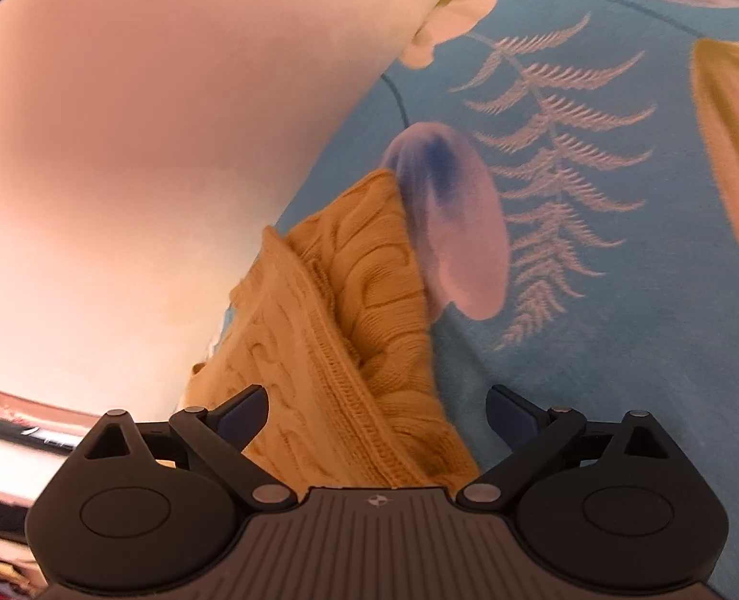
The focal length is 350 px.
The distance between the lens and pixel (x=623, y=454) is 6.1cm.
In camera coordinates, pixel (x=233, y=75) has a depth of 28.5cm.
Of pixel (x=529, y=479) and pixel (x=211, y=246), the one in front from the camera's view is pixel (x=529, y=479).
